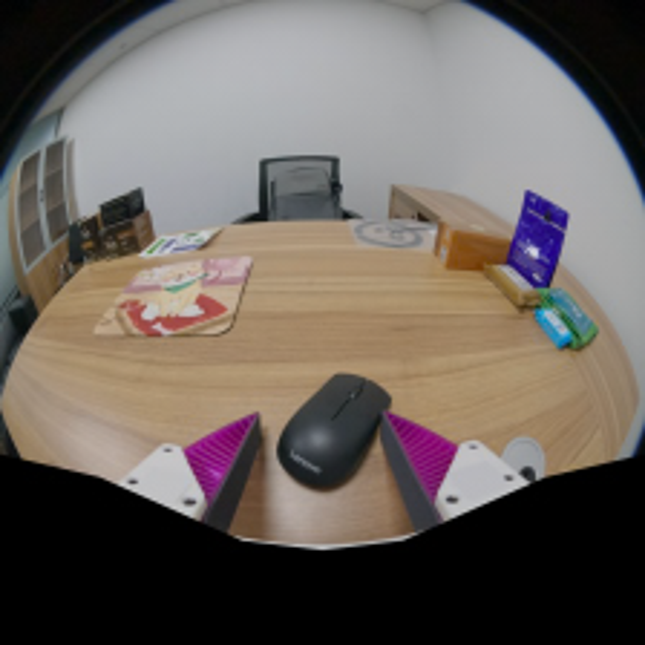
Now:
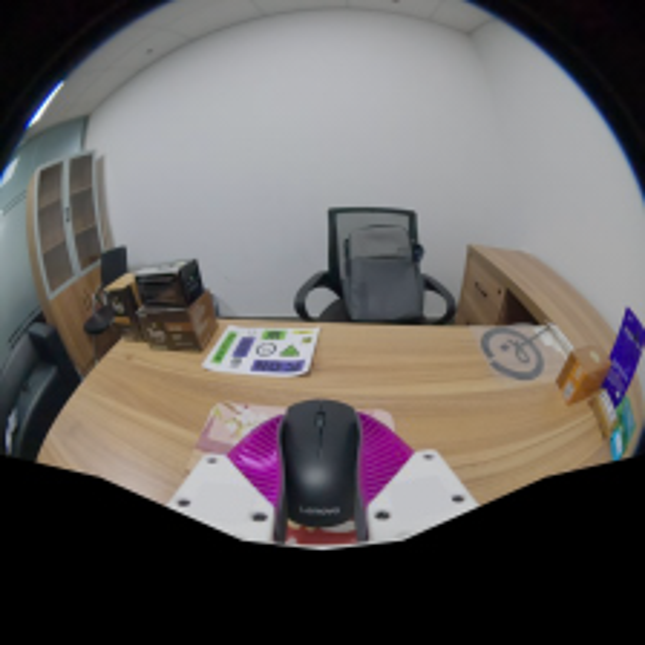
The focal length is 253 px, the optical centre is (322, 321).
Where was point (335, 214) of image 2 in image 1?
[266, 164]
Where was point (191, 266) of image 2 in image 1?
[137, 192]
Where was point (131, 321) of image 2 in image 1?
[94, 243]
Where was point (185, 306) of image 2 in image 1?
[131, 218]
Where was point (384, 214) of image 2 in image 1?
[309, 160]
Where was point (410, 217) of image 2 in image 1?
[333, 162]
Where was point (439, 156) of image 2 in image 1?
[371, 113]
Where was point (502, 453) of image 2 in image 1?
[344, 280]
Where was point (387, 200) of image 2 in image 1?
[320, 152]
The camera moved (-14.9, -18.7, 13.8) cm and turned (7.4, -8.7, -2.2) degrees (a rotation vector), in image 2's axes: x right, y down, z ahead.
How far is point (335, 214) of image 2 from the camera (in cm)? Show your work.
In image 1: (266, 164)
Lens distortion: too large to triangulate
Depth by eye ≈ 111.0 cm
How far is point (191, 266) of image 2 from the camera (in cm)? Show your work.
In image 1: (137, 192)
Lens distortion: too large to triangulate
Depth by eye ≈ 41.5 cm
